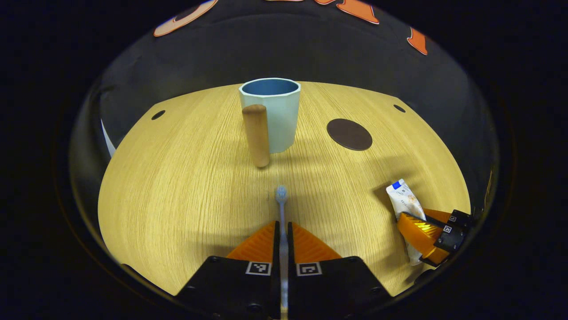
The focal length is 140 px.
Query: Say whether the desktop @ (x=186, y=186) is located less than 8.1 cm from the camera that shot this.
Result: No.
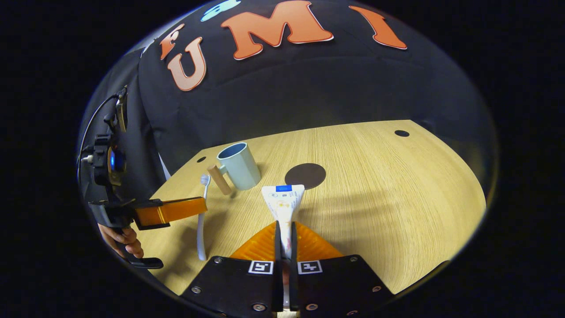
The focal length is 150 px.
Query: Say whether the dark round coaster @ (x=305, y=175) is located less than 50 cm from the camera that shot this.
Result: Yes.
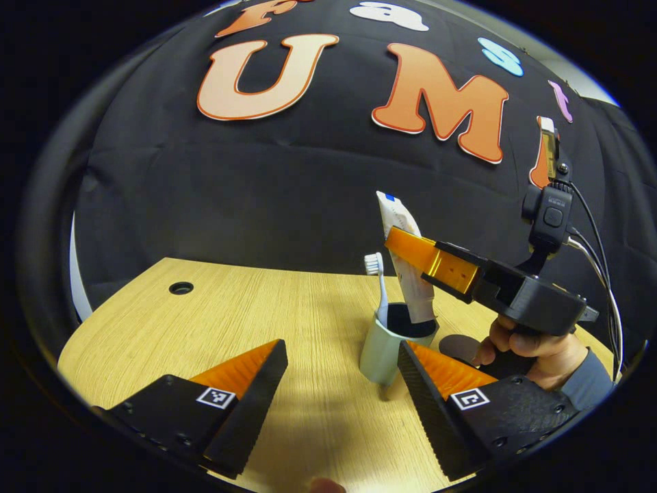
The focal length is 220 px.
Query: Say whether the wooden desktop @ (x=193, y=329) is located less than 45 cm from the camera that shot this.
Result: Yes.
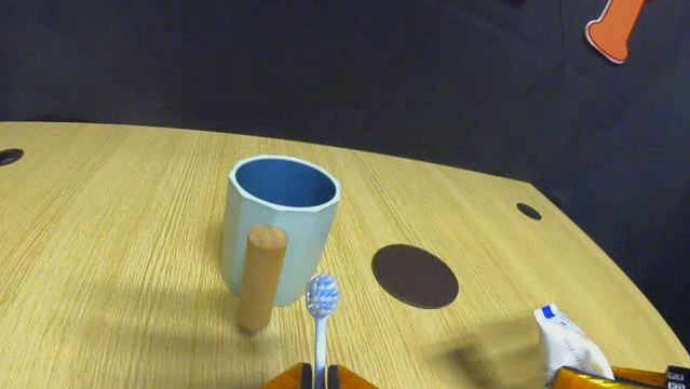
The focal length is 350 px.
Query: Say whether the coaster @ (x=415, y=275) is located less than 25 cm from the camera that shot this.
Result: No.
